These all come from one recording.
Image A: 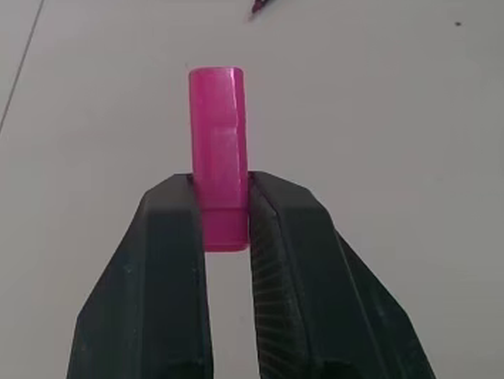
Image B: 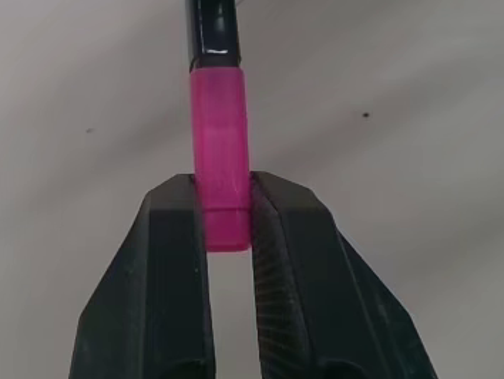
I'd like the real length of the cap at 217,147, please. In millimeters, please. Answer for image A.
32 mm

